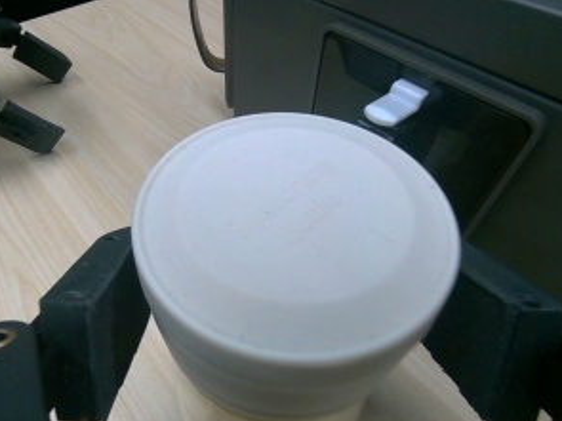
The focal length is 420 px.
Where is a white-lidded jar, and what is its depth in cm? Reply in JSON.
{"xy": [294, 265], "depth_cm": 6.1}
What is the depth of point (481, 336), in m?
0.073
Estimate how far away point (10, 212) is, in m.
0.242
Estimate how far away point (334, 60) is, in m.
0.155
